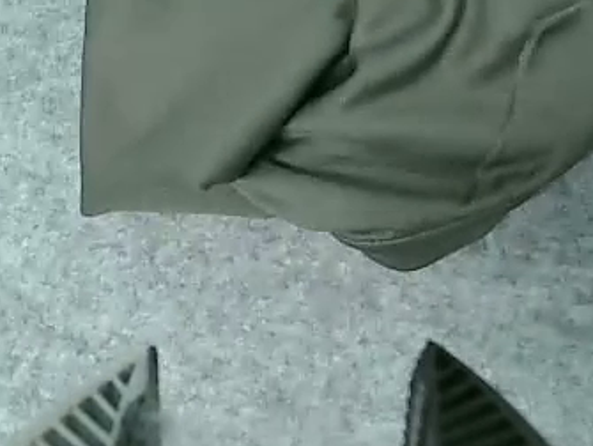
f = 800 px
The 3D distance between pixel column 94, row 186 and pixel column 446, row 117 comes to 11 centimeters.
Pixel column 324, row 441 is at a depth of 27 centimeters.
Of pixel column 432, row 418 and pixel column 94, row 186, the lower depth value goes to pixel column 432, row 418.
The estimated depth of pixel column 558, row 269 from the camera is 26 centimeters.
